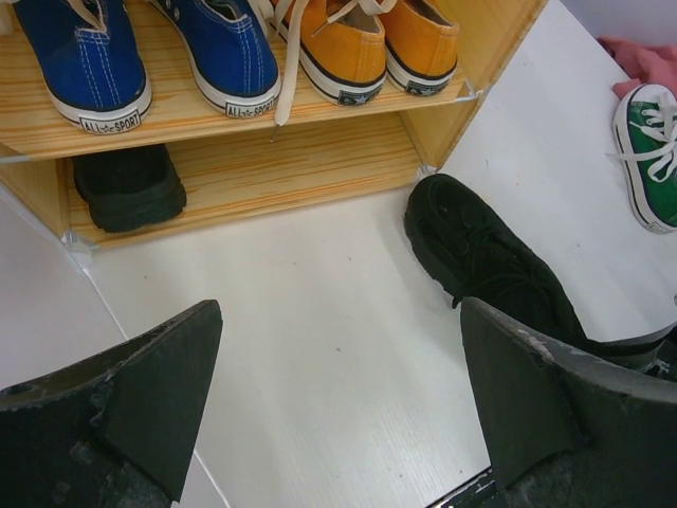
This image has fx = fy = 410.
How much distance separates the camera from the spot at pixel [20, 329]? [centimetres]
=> 37.2
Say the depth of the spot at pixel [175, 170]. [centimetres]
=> 42.2
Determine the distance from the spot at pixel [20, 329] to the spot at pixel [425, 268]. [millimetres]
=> 400
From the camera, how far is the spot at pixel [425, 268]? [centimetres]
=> 46.2
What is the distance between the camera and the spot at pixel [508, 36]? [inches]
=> 13.0
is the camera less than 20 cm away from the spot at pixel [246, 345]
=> no
